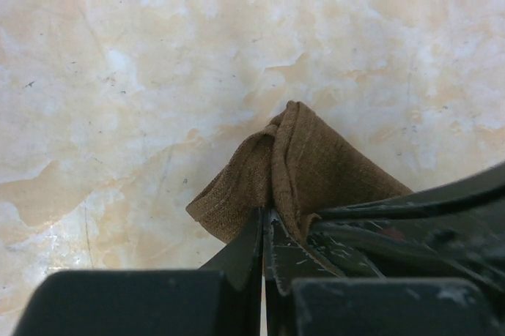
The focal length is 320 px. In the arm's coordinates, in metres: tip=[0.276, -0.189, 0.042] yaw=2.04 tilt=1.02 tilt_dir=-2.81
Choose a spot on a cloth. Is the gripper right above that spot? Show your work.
Cloth: at (297, 171)
Spot straight below the gripper: (254, 217)
Error right in the picture ≈ 0.016 m
Error up in the picture ≈ 0.022 m
Picture right, in the arm's axes = (cos(yaw), sin(yaw)) = (cos(2.04), sin(2.04)) = (-0.452, 0.892)
Picture up, in the arm's axes = (-sin(yaw), cos(yaw)) = (-0.892, -0.452)
Move = error right × picture right + error up × picture up = 0.016 × (-0.452, 0.892) + 0.022 × (-0.892, -0.452) = (-0.027, 0.004) m
Goal = tip + move = (0.276, -0.189) + (-0.027, 0.004) = (0.249, -0.185) m
Length of the move = √((-0.027)² + 0.004²) = 0.027 m
Lined up (within 0.02 m)? 0.027 ≥ 0.02, so no
